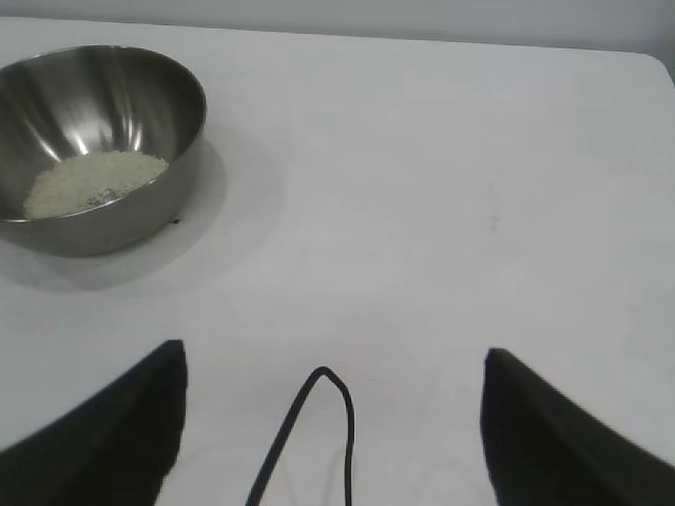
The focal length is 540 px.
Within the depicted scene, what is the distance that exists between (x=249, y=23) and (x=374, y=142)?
0.322 m

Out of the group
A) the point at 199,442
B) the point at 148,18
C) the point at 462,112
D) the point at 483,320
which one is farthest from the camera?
the point at 148,18

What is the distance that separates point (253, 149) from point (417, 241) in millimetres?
193

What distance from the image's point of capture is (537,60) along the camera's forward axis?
0.630 metres

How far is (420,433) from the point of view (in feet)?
1.124

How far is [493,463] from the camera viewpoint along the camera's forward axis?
4.45 inches

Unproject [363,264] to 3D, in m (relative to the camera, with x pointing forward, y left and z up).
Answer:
(0.433, -0.018, -0.018)

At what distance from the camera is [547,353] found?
379 mm

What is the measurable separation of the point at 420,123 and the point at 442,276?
0.197 metres

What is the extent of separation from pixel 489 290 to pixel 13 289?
36.6 centimetres

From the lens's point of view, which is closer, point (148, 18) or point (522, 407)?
point (522, 407)

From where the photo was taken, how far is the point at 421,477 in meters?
0.326

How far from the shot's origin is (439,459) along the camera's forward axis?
1.091ft

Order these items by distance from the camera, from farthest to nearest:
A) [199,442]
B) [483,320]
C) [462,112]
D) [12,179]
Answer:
1. [462,112]
2. [12,179]
3. [483,320]
4. [199,442]

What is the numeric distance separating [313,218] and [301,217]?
11 mm

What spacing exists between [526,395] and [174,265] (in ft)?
1.233

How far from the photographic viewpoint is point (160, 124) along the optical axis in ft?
1.650

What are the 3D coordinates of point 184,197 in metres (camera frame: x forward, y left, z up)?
(0.445, 0.129, 0.036)

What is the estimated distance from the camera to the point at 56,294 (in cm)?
41.7

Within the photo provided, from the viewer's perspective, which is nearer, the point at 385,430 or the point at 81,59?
the point at 385,430

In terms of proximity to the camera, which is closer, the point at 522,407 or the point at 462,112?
the point at 522,407

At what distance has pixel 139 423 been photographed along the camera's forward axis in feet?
0.311

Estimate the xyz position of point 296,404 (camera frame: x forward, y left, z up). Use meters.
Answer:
(0.356, 0.029, -0.107)
